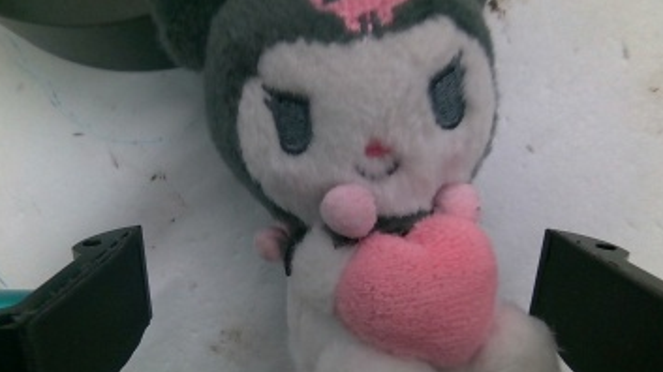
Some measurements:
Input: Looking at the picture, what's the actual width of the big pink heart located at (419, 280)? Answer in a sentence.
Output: To grasp the big pink heart located at (419, 280), the gripper must open about 0.025 m.
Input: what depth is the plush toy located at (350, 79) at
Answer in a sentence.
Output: The scene depth at the plush toy located at (350, 79) is 0.068 m.
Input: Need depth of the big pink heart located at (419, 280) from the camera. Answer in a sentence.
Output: The big pink heart located at (419, 280) has a depth from the camera of 0.066 m.
